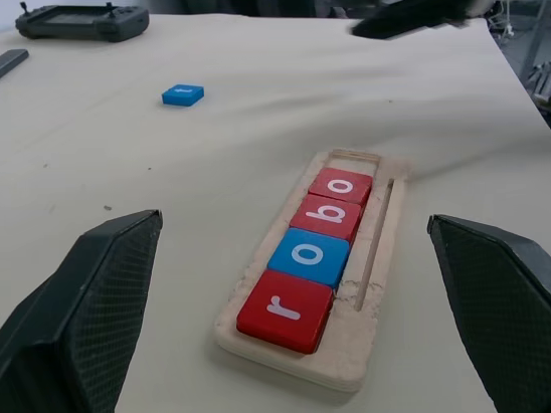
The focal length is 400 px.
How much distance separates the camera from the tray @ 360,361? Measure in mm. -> 149 mm.
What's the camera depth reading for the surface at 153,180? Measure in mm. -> 277 mm or so.
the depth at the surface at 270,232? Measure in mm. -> Roughly 212 mm from the viewpoint.
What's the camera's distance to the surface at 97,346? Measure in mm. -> It's roughly 65 mm from the lens.
